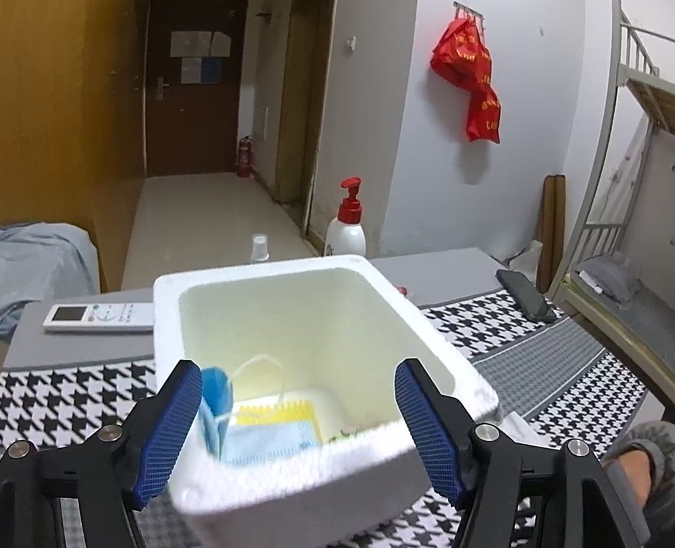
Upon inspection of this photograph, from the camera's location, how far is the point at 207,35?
2.737 meters

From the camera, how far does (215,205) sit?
9.085 feet

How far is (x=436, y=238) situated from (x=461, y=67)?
0.904 metres

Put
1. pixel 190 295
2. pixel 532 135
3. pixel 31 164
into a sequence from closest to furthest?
pixel 190 295, pixel 31 164, pixel 532 135

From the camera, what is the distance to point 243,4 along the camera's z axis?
2.698 metres

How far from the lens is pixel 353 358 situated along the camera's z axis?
28.8 centimetres

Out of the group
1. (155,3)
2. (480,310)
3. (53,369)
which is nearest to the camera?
(53,369)

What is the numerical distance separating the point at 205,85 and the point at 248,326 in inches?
145.05

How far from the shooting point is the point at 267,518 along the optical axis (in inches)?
4.75

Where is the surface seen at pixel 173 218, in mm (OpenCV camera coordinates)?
(-1284, -445, 2450)

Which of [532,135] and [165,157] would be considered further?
[165,157]

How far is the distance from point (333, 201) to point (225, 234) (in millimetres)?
848

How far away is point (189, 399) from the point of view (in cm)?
10.1

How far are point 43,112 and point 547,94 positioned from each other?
258.8 centimetres

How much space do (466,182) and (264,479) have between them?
1.806 m

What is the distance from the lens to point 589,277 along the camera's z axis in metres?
1.350

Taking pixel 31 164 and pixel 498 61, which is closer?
pixel 31 164

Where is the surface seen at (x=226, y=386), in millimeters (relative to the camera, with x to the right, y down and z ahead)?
(-72, 74, 207)

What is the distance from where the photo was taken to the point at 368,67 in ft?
4.841

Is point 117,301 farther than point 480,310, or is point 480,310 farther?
point 480,310

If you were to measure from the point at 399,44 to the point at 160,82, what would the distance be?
278.5 centimetres

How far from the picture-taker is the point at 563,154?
6.535 ft

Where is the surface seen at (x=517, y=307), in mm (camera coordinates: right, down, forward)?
(341, 61, 581)
